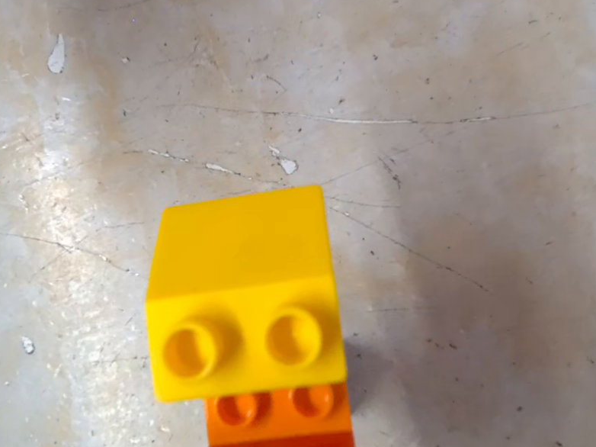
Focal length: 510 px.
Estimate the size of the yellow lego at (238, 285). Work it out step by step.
Actual size ~ 3.7 cm
Edges: (228, 199), (252, 391)
Size in pixels = sqrt((252 - 228)**2 + (391 - 199)**2) = 193 px
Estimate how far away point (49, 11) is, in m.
0.241
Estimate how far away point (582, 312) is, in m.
0.214
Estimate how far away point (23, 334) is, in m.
0.239
